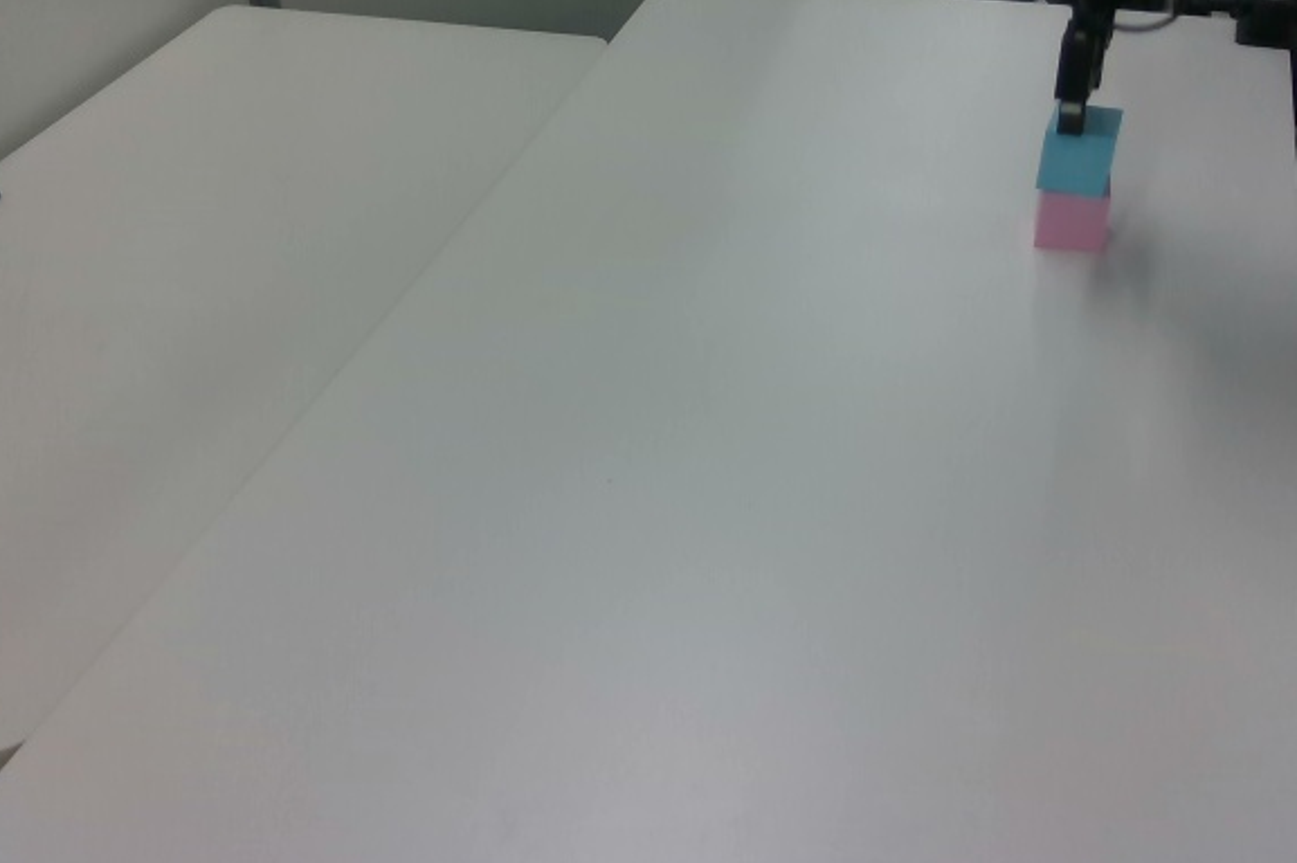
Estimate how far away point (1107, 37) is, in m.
1.190
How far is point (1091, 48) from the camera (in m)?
1.155
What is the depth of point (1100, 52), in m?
1.191
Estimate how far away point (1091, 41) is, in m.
1.155
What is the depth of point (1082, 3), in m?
1.168
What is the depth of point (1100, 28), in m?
1.188
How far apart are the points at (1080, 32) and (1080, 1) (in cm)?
2.7
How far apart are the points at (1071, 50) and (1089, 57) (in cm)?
1.6
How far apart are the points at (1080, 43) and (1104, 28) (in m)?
0.051
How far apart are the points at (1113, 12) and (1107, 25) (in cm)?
2.7
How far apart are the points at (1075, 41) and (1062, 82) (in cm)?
3.7
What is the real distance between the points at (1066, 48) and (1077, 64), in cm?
1.7
